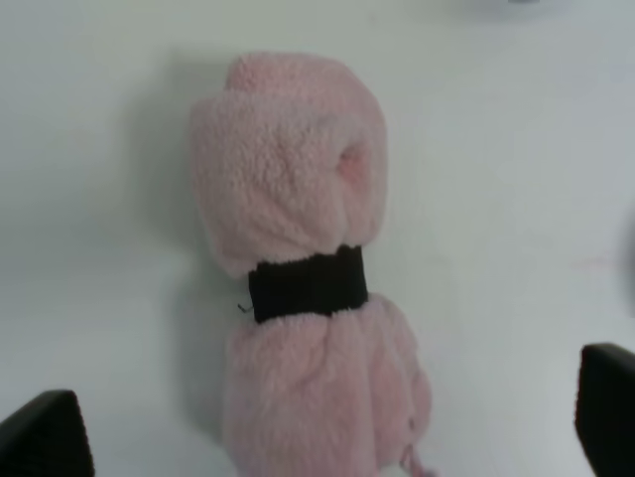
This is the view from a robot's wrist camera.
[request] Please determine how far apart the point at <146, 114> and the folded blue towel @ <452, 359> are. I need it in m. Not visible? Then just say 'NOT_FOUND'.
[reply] NOT_FOUND
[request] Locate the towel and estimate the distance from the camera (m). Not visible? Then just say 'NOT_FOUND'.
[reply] <288, 179>, 0.224 meters
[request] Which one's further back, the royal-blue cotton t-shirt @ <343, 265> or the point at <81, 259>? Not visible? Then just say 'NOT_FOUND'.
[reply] NOT_FOUND
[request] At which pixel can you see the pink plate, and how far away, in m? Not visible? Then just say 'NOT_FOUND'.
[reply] NOT_FOUND
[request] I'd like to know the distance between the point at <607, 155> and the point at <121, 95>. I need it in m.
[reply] 0.253 meters
